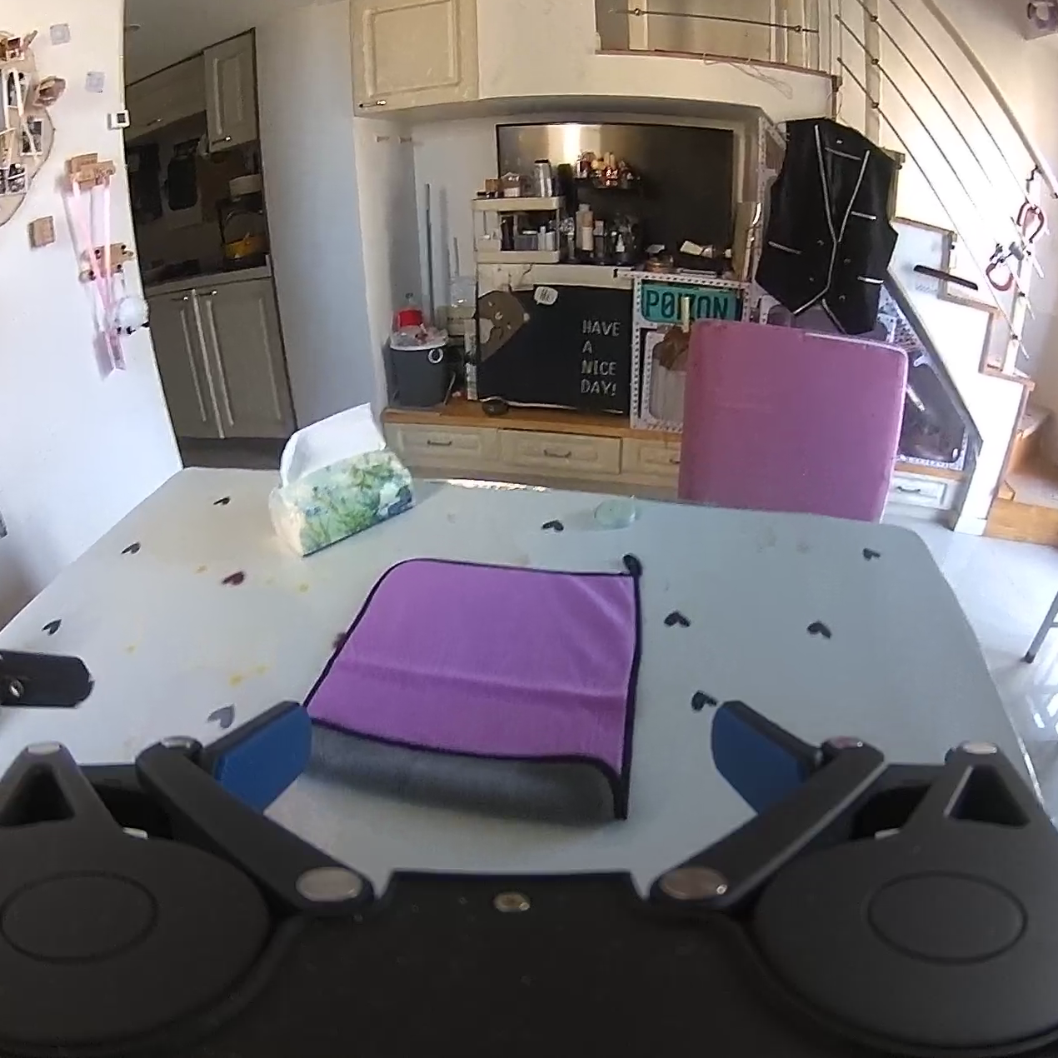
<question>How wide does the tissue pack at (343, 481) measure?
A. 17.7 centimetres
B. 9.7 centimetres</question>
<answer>A. 17.7 centimetres</answer>
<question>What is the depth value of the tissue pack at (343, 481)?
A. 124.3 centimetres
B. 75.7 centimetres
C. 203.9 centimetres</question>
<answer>B. 75.7 centimetres</answer>
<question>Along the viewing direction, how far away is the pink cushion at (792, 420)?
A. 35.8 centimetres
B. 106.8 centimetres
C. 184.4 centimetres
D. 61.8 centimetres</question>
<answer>C. 184.4 centimetres</answer>
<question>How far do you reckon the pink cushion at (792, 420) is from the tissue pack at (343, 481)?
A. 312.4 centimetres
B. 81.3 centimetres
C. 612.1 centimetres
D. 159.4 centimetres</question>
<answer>D. 159.4 centimetres</answer>
